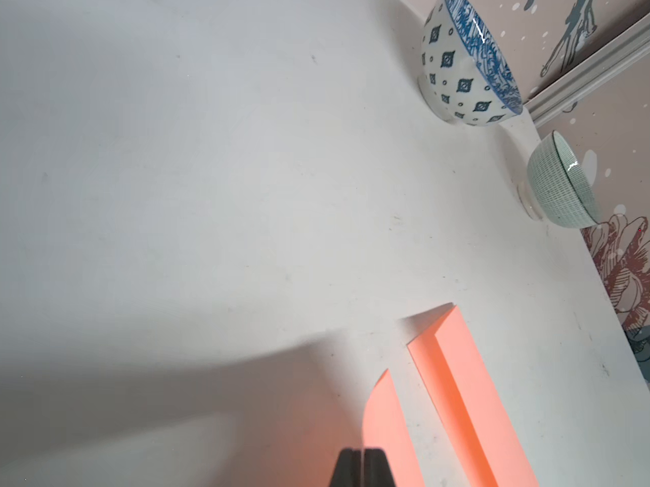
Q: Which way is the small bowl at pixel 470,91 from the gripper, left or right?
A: Right for the small bowl at pixel 470,91.
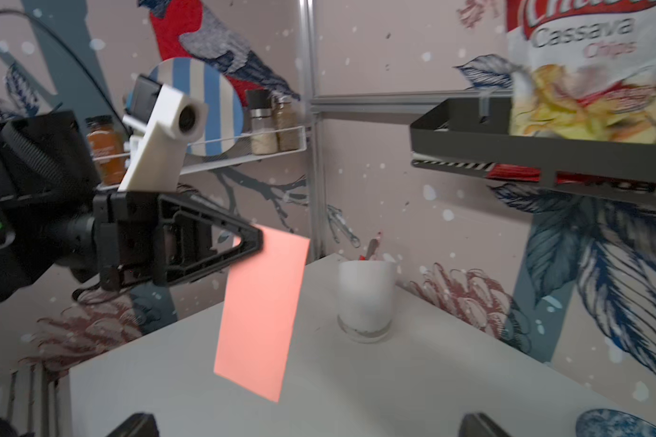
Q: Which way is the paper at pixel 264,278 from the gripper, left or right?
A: Left for the paper at pixel 264,278.
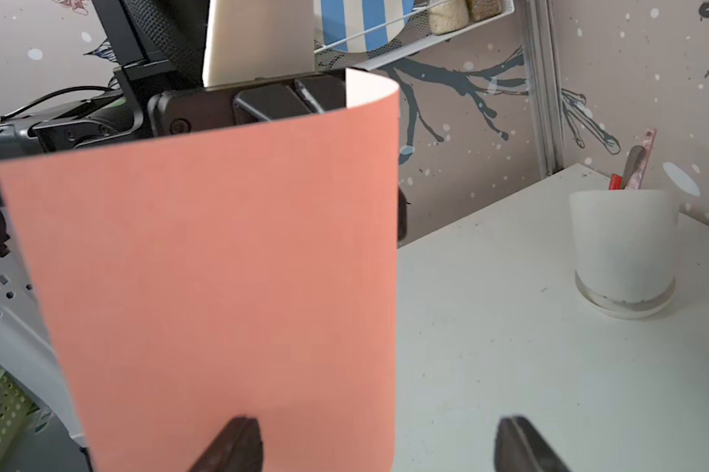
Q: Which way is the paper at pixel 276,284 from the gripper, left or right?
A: Left for the paper at pixel 276,284.
